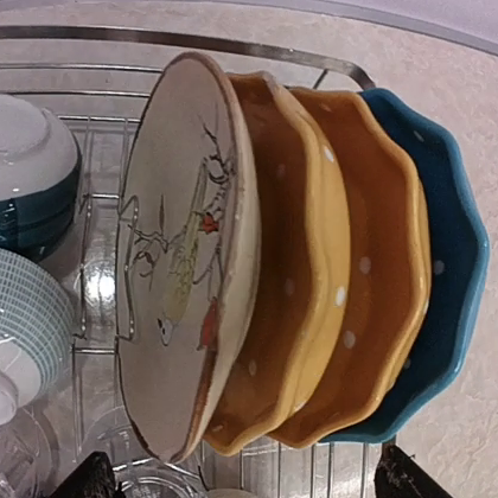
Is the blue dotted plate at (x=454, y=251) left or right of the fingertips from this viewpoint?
right
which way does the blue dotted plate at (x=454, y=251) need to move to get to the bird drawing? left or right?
left
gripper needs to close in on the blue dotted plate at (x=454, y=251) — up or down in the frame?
up
